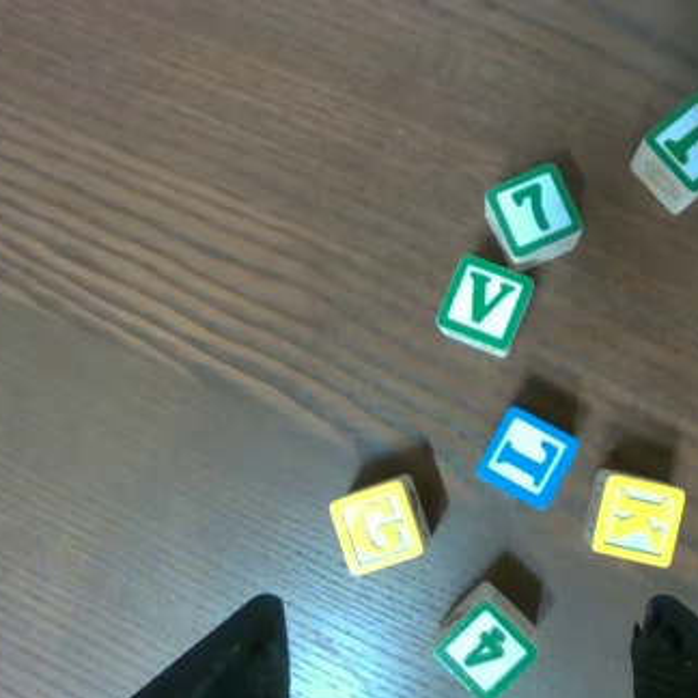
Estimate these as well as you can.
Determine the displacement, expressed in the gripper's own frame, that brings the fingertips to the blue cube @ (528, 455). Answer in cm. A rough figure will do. The TCP reaches the blue cube @ (528, 455) after a tool-frame translation of 3 cm to the right, 7 cm down and 16 cm forward.
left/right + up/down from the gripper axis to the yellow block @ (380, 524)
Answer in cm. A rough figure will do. The gripper should go 3 cm to the left and 9 cm down.
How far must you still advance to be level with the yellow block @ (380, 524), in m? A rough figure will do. About 0.15 m along the axis.
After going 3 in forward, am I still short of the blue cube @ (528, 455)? Yep.
